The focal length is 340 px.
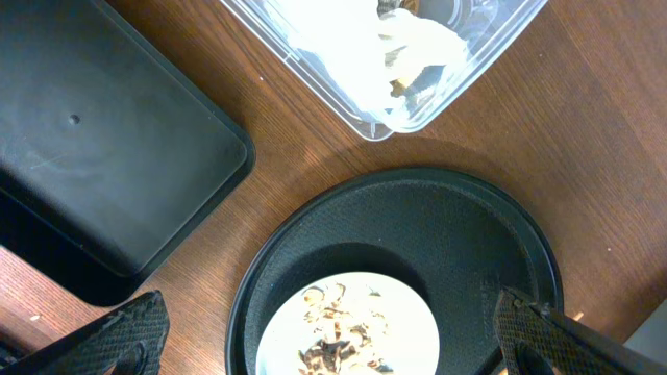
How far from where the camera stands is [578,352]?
2.52 inches

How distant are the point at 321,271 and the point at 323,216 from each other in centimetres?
5.6

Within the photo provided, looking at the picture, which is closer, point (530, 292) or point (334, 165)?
point (334, 165)

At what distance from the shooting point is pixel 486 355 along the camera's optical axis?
0.387 m

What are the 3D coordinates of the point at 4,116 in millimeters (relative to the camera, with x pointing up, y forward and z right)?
(59, 271, -267)

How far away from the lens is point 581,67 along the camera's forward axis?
1.181 ft

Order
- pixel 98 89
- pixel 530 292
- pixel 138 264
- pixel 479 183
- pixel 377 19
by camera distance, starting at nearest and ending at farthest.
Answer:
pixel 377 19 < pixel 98 89 < pixel 138 264 < pixel 479 183 < pixel 530 292

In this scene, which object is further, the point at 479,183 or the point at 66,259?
the point at 479,183

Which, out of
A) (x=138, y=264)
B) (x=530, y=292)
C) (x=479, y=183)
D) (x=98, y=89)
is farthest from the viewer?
(x=530, y=292)

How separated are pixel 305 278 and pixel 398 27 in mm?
240

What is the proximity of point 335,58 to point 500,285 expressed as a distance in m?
0.301

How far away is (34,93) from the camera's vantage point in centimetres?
27.2

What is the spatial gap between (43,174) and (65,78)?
82 millimetres

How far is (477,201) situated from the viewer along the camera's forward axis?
13.95 inches

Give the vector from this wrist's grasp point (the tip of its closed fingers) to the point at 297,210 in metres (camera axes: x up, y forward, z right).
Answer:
(0.013, 0.226, -0.035)

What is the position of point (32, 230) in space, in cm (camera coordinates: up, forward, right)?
(-3.5, 28.0, -25.3)

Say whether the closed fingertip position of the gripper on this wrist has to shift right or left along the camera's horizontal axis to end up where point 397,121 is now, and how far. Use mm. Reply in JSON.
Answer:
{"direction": "right", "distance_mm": 56}

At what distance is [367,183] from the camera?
329mm

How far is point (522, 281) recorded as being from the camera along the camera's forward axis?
38.1cm

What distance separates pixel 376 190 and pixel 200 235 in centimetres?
17.2

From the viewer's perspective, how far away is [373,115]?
1.004 feet

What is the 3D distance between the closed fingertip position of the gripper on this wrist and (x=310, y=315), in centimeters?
25.1

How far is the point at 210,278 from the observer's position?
32.1 centimetres

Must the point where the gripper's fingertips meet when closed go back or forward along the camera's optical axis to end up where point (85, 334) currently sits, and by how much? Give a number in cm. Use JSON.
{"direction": "back", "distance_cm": 2.7}

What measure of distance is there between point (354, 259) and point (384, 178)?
87mm

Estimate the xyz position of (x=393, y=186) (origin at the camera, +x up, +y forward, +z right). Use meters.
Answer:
(0.002, 0.336, 0.058)

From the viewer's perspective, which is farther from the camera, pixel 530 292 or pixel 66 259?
pixel 530 292
